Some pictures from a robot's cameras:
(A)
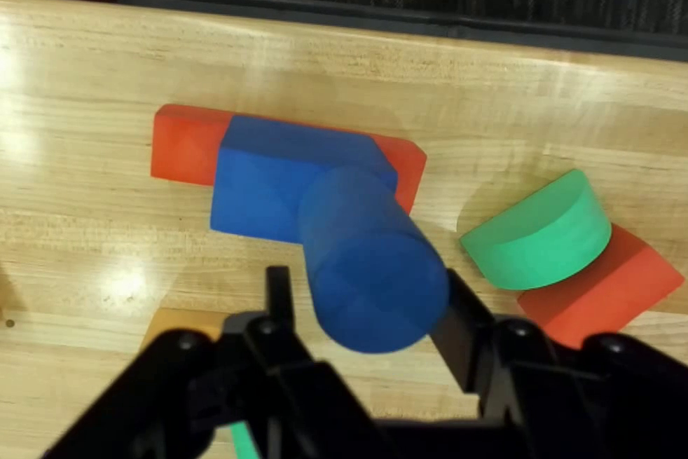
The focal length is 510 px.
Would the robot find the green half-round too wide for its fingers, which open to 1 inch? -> yep
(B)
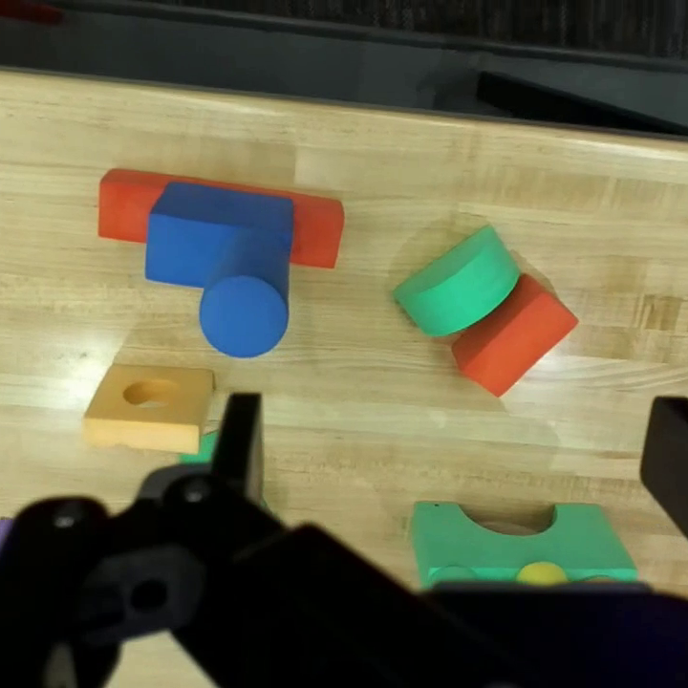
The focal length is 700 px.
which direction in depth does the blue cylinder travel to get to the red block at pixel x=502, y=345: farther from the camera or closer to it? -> farther
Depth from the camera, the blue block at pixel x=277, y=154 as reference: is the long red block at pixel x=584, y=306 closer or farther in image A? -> farther
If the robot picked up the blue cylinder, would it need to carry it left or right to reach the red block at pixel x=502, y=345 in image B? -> right
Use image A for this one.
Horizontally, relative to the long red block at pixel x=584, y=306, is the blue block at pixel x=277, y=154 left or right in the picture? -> left
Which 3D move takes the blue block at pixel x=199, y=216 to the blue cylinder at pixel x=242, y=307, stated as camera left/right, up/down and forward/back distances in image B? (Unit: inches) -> 1.2 inches to the right, then 2.0 inches down, then 2.7 inches back
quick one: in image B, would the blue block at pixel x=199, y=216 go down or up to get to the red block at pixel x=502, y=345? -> down
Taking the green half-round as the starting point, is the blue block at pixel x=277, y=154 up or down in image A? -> up
